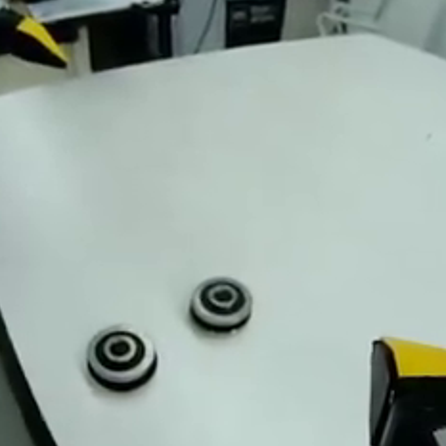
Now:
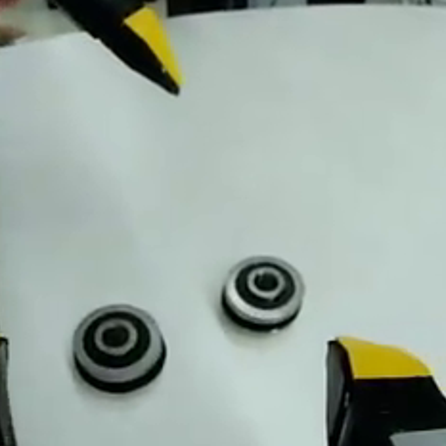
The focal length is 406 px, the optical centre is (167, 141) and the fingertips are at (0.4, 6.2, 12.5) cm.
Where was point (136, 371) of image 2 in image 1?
[137, 372]
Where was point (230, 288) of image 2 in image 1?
[196, 302]
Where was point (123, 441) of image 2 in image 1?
[135, 430]
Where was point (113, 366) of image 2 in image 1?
[120, 370]
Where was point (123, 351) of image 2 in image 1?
[126, 358]
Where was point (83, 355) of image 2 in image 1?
[96, 363]
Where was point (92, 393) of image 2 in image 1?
[104, 392]
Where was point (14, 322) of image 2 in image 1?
[25, 340]
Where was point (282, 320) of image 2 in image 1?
[238, 322]
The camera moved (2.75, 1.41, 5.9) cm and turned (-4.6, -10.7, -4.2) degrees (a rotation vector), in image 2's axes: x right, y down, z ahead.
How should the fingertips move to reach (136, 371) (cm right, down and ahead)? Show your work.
In image 1: (137, 372)
Lens distortion: noticeable, but triangulation still works here
Without the rotation = (137, 372) rotated by (4.6, 10.7, 4.2) degrees = (198, 331)
Shift in x = 198 - 136 = 62 px
Pixels from centre = 198 - 167 = 31 px
Depth = (focal length * move right - pixels from centre * move ahead) / shift = (406 * 2.75 - 31 * 5.9) / 62 = (1116.5 - 182.9) / 62 = 933.6 / 62 = 15.1 cm
Right of the camera ≈ -1.3 cm
Down from the camera ≈ 9.7 cm
Offset = (right, down, depth) - fingertips = (-1.3, 9.7, 15.1) - (0.4, 6.2, 12.5) = (-1.7, 3.5, 2.6) cm
Between the fingers? no
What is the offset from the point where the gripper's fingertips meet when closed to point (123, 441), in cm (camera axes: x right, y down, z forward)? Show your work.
In image 1: (135, 430)
Lens distortion: noticeable, but triangulation still works here
Without the rotation = (135, 430) rotated by (4.6, 10.7, 4.2) degrees = (192, 383)
Shift in x = 192 - 123 = 69 px
Pixels from centre = 192 - 167 = 25 px
Depth = (focal length * move right - pixels from centre * move ahead) / shift = (406 * 2.75 - 25 * 5.9) / 69 = (1116.5 - 147.5) / 69 = 969 / 69 = 14.0 cm
Right of the camera ≈ -1.9 cm
Down from the camera ≈ 13.0 cm
Offset = (right, down, depth) - fingertips = (-1.9, 13.0, 14.0) - (0.4, 6.2, 12.5) = (-2.3, 6.8, 1.5) cm
Between the fingers? no
